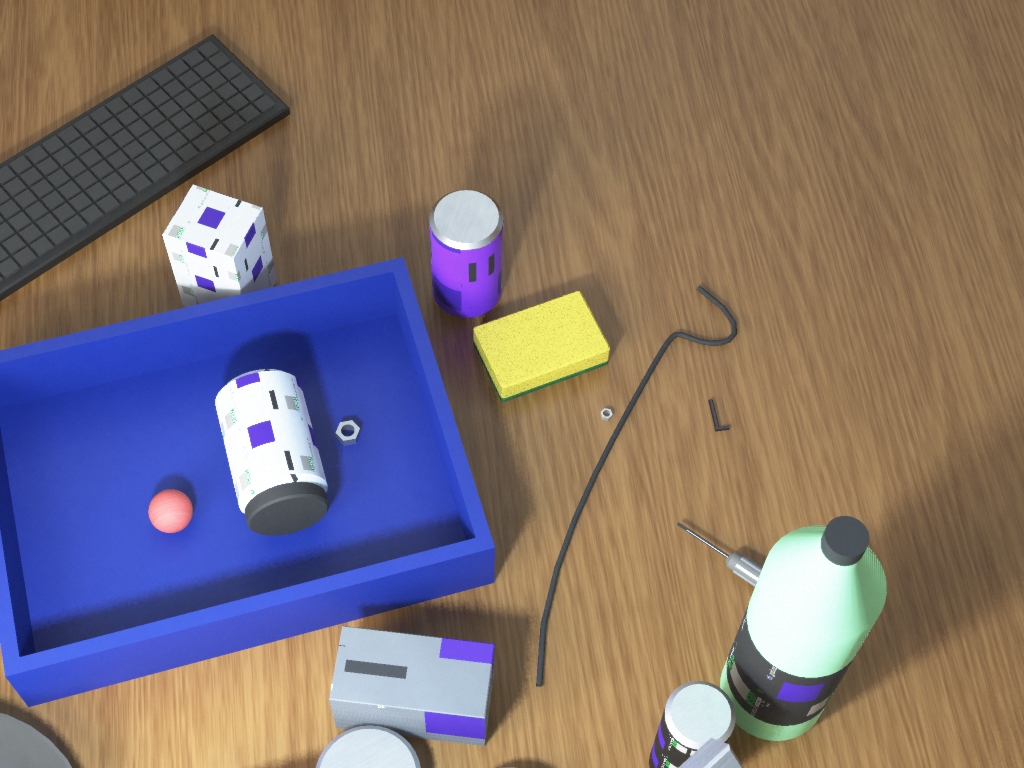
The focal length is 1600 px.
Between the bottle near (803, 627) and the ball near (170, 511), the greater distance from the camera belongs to the ball.
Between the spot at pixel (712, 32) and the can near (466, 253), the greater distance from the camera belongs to the spot at pixel (712, 32).
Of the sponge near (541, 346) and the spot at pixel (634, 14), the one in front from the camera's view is the sponge near (541, 346).
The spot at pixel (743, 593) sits 1.38 m from the camera.
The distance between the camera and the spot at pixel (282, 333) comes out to 1.48 m.
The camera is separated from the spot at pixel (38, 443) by 1.44 m.
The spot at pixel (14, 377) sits 1.42 m from the camera.
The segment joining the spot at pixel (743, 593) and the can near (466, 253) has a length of 0.38 m.
